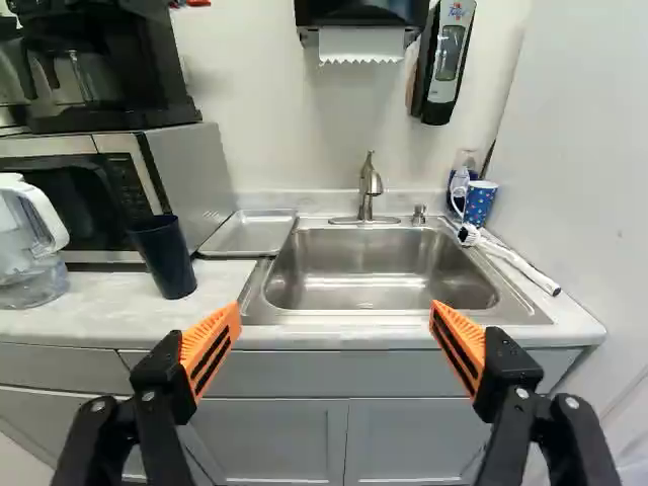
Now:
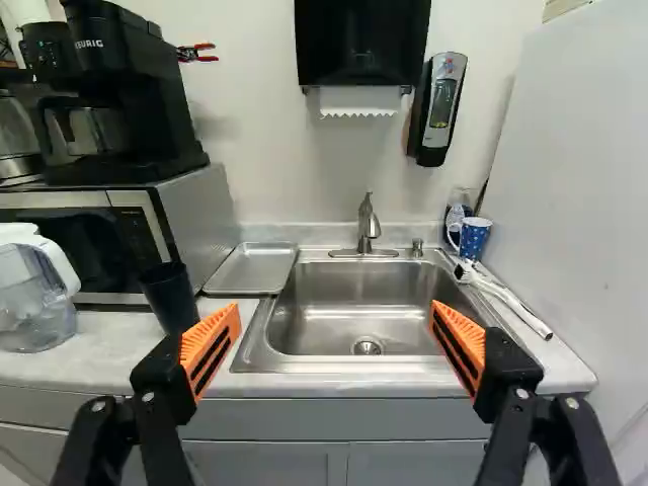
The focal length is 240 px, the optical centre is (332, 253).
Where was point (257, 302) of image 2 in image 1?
[254, 263]
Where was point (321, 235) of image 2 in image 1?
[320, 203]
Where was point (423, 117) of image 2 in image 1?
[429, 68]
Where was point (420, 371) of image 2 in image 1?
[421, 323]
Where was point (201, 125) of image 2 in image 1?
[194, 79]
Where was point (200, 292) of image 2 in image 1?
[196, 253]
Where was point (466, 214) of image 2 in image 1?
[471, 177]
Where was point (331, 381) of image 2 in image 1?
[331, 332]
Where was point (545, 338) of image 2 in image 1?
[552, 294]
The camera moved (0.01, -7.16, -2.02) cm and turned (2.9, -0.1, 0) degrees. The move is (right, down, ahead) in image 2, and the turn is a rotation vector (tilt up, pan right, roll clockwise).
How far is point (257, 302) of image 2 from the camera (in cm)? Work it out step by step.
In image 1: (254, 263)
Lens distortion: small
Corrected for the turn = (254, 263) rotated by (-2.9, 0.1, 0) degrees = (254, 275)
Parallax in y = 275 - 302 = -27 px
Pixels from centre = 275 - 253 = 22 px
Depth = (focal length * move down - pixels from centre * move ahead) / parallax = (240 * (-7.16) - 22 * (-2.02)) / (-27) = (-1718.4 - (-44.44)) / (-27) = -1673.96 / (-27) = 62.0 cm
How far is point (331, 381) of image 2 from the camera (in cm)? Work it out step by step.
In image 1: (331, 332)
Lens distortion: small
Corrected for the turn = (331, 332) rotated by (-2.9, 0.1, 0) degrees = (331, 346)
Parallax in y = 346 - 381 = -35 px
Pixels from centre = 346 - 253 = 93 px
Depth = (focal length * move down - pixels from centre * move ahead) / parallax = (240 * (-7.16) - 93 * (-2.02)) / (-35) = (-1718.4 - (-187.86)) / (-35) = -1530.54 / (-35) = 43.7 cm
